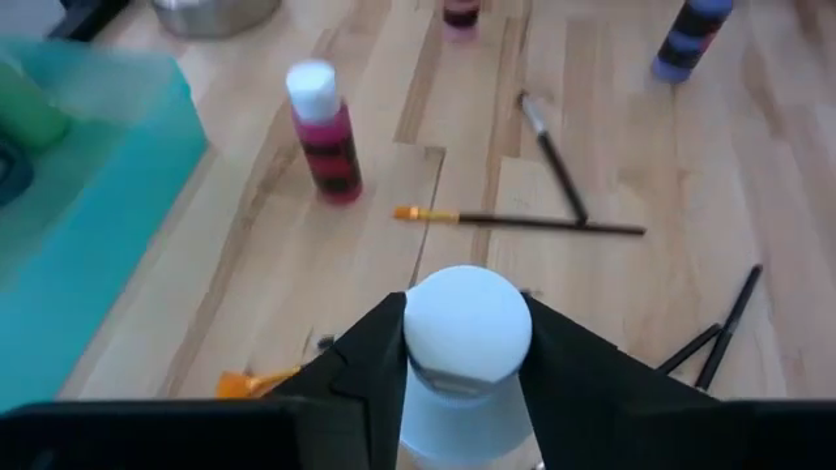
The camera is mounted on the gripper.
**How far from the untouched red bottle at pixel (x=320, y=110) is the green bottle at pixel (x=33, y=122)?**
25.4 centimeters

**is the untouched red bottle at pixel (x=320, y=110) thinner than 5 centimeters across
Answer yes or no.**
Yes

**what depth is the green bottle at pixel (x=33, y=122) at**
31.7 centimeters

